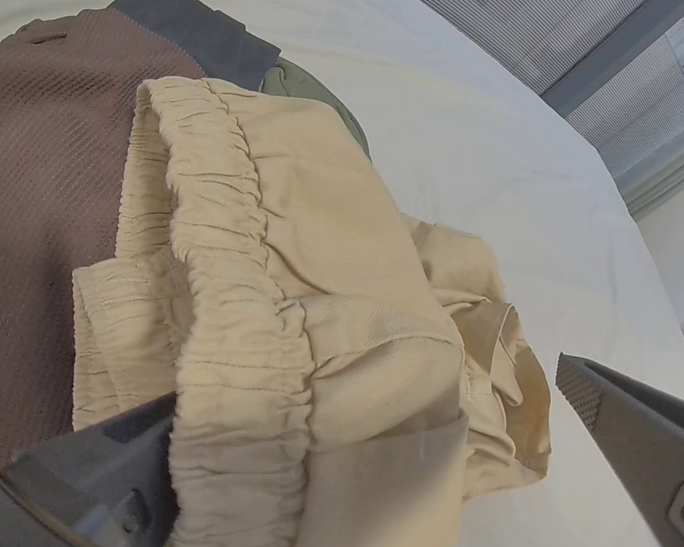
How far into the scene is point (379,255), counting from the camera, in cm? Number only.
12.7
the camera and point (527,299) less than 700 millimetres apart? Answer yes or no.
yes
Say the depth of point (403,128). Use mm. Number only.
339
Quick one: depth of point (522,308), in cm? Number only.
31.6
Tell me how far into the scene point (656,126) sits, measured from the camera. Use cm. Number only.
104.5
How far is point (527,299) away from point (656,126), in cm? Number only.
178.2
